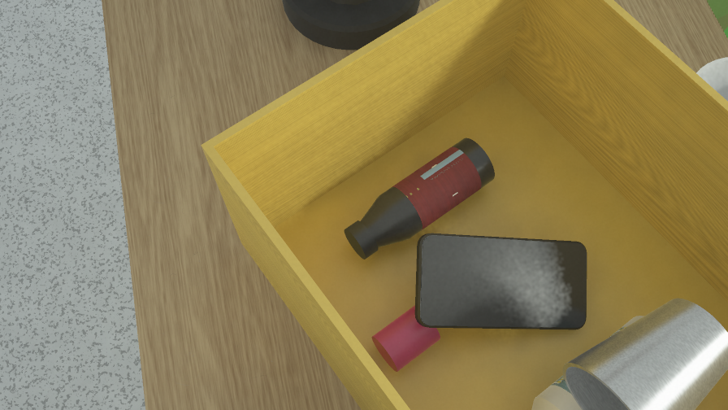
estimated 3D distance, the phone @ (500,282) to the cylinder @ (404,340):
87 millimeters.
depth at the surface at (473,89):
668 millimeters.
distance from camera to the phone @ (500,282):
562 millimeters.
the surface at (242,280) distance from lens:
609 millimeters.
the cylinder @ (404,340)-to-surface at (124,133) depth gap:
119 millimeters.
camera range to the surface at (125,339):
1343 millimeters.
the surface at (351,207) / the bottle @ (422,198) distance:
74 millimeters.
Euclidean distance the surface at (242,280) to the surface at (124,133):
187 millimeters.
